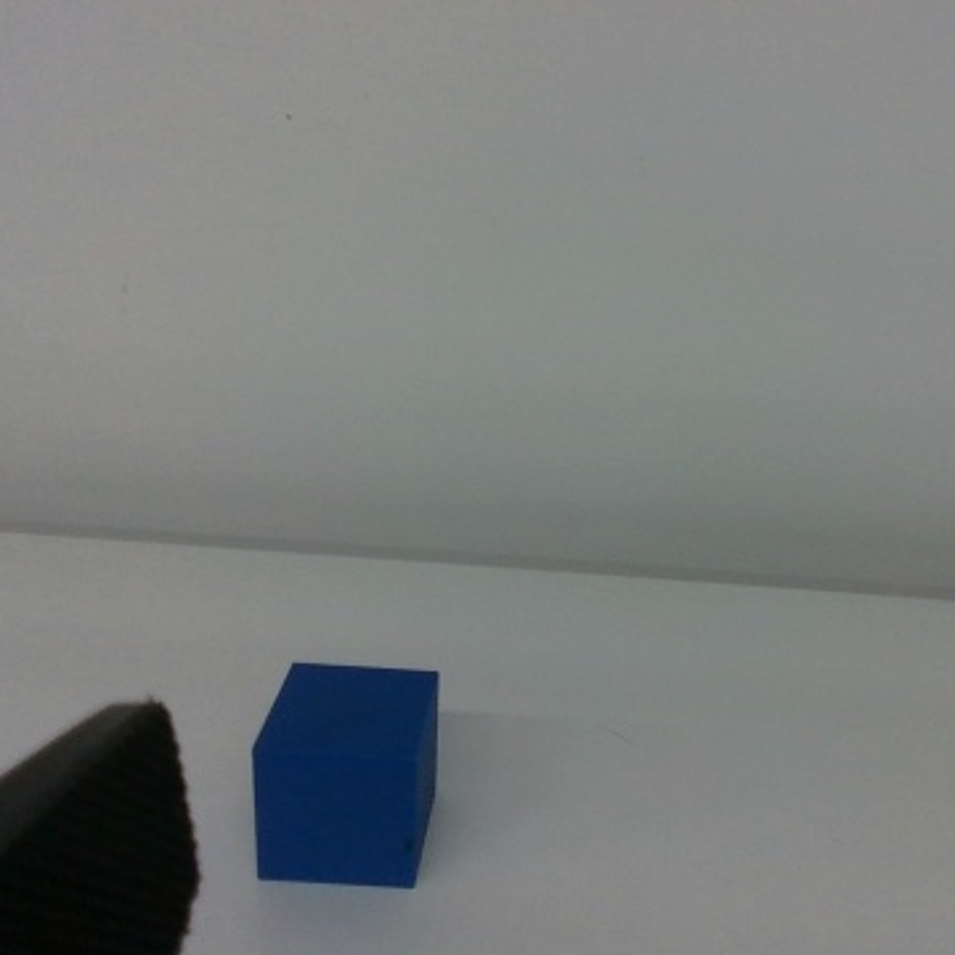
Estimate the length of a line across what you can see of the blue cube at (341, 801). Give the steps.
Physical span ≈ 6.9 cm
Edges: (337, 881), (350, 667)
Span in pixels = √((350 - 337)² + (881 - 667)²) = 214 px
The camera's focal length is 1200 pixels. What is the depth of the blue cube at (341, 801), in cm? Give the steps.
Distance = focal length · physical span / span in pixels = 1200 · 6.9 / 214 = 38.7 cm
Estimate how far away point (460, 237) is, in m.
0.598
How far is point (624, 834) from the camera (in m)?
0.421
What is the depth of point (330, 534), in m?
0.661
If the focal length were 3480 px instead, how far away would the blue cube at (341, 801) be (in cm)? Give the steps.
Distance = focal length · physical span / span in pixels = 3480 · 6.9 / 214 = 112.2 cm
